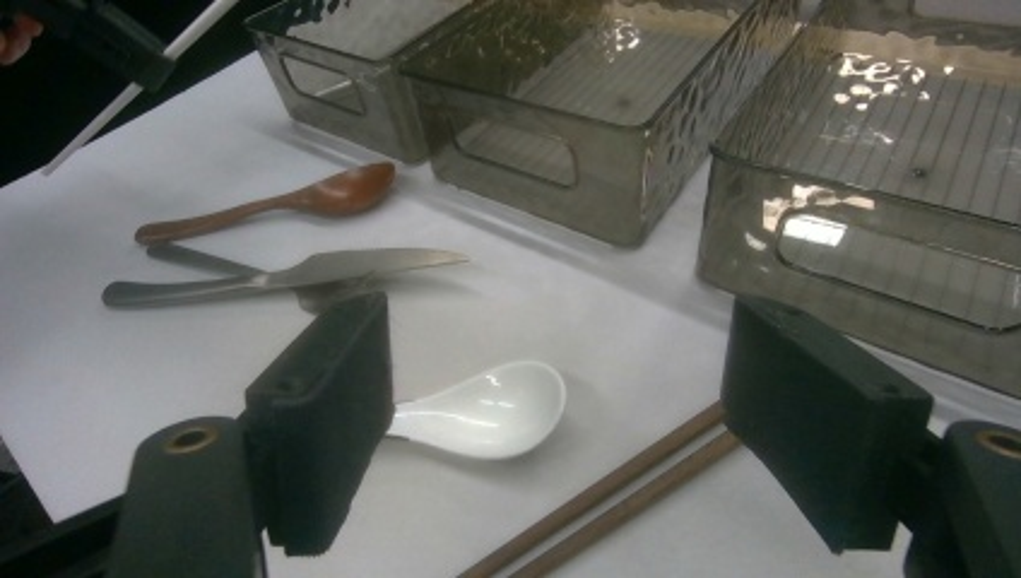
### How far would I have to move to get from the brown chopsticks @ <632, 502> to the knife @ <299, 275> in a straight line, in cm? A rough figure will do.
Estimated: 21 centimeters.

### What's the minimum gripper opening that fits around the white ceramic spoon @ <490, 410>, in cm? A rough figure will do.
4 centimeters wide.

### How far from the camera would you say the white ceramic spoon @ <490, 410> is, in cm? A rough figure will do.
23 centimeters.

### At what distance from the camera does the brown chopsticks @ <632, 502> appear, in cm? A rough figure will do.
Around 20 centimeters.

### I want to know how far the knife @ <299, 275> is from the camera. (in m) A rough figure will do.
0.29 meters from the camera.

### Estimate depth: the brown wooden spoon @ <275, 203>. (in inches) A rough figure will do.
About 13 inches.

